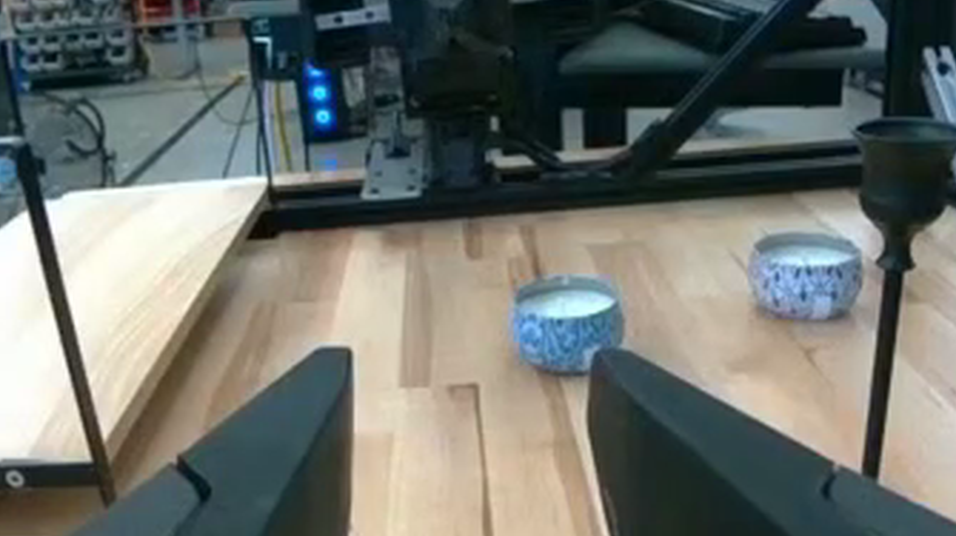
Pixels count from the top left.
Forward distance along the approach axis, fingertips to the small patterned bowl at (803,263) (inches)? 11.7
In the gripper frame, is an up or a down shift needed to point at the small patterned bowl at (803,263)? down
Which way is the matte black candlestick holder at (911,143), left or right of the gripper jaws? right
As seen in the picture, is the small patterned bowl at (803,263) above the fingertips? yes
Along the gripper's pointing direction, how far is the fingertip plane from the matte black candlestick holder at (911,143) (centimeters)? 15.7
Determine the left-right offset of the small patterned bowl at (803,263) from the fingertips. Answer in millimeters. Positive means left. -179
